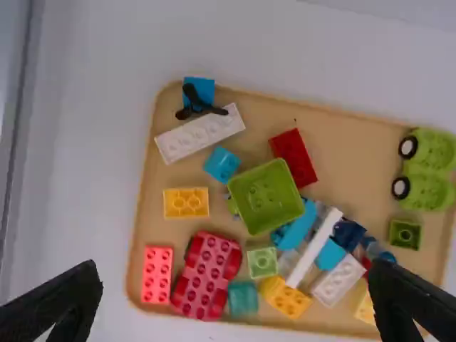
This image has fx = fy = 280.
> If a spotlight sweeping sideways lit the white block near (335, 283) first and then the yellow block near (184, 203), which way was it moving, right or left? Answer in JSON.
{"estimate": "left"}
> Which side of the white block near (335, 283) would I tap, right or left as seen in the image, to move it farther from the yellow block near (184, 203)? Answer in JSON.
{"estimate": "left"}
